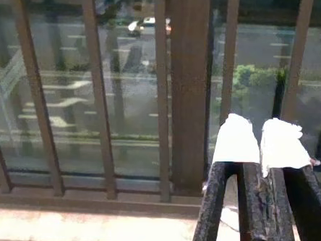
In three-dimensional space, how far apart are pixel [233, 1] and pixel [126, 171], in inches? 20.2 inches.
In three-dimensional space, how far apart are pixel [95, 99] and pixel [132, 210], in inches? 12.0 inches.
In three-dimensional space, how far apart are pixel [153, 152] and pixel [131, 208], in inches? 6.0 inches.
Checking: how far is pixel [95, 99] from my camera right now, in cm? 100.7 centimeters.
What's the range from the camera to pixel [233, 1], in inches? 32.2 inches.
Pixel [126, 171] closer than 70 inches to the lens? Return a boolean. True
